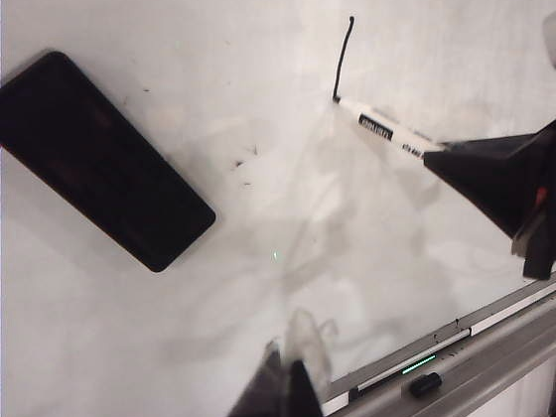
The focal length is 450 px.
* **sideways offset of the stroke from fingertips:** right: 1.6 centimetres
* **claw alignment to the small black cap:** right: 11.0 centimetres; down: 32.6 centimetres
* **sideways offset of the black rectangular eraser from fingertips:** left: 10.6 centimetres
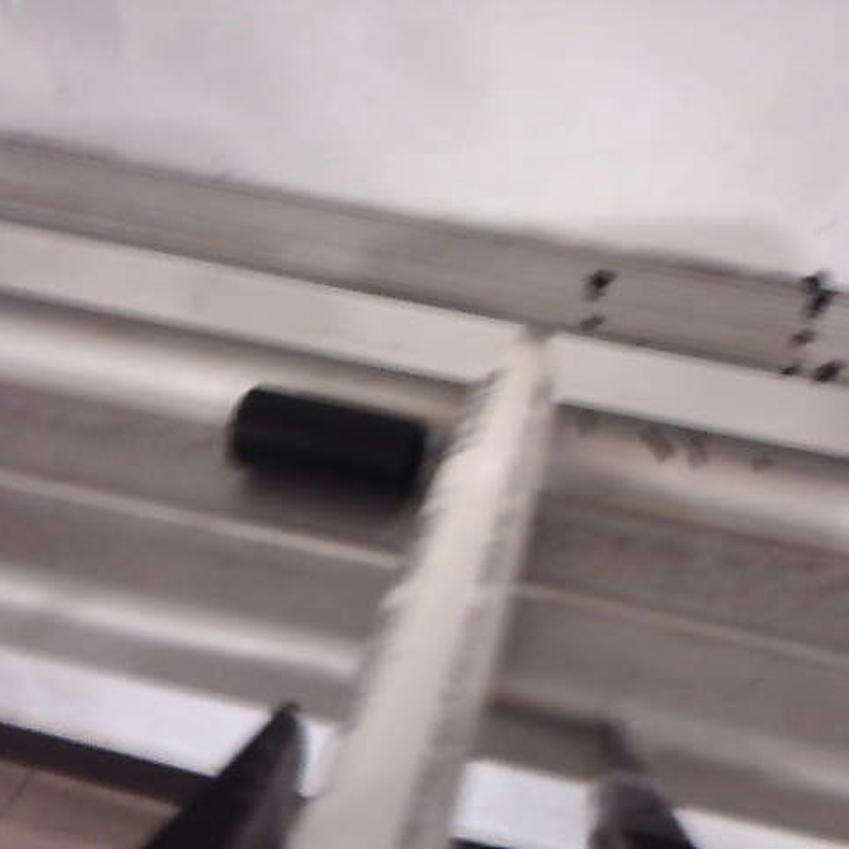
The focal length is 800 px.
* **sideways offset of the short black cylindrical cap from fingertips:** left: 2.5 centimetres
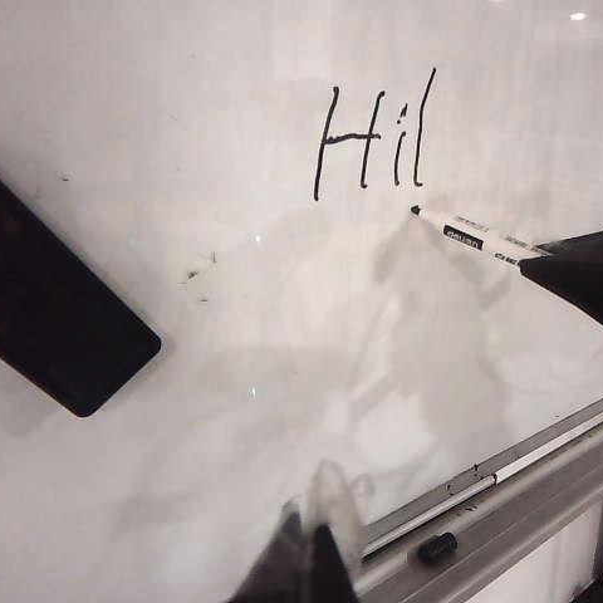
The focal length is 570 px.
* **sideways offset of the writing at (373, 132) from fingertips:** right: 1.6 centimetres
